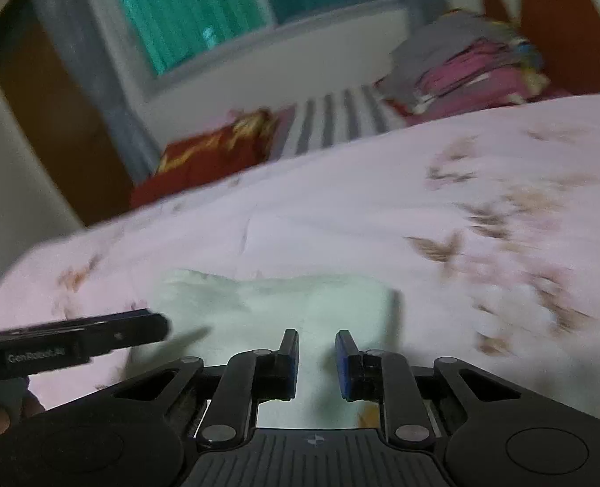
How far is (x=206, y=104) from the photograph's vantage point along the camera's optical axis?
175.0 centimetres

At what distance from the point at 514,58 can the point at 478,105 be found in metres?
0.274

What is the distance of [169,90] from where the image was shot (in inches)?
66.86

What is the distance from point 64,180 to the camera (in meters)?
2.047

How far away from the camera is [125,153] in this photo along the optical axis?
1.773 m

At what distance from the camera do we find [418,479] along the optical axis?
41 mm

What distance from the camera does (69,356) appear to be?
0.190m

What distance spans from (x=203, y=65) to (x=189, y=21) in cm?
30.3

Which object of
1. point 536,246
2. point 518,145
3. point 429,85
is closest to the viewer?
point 536,246

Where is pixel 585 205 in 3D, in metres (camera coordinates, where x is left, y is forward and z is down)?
(-0.257, 0.212, -0.039)

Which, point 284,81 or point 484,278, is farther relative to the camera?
point 284,81

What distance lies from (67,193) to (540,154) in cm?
282.3

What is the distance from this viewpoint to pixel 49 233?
208.5 cm

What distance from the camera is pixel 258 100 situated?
172.5 cm

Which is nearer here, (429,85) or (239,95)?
(429,85)

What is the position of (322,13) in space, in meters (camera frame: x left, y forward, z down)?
(-0.103, 1.421, -1.220)

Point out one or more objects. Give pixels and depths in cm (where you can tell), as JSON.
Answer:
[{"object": "red pillow", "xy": [214, 152], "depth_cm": 120.8}, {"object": "striped cushion", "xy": [333, 117], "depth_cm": 133.7}, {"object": "small white knitted garment", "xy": [272, 307]}, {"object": "pink floral bedsheet", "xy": [404, 183], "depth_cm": 32.9}]

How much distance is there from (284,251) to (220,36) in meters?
1.764
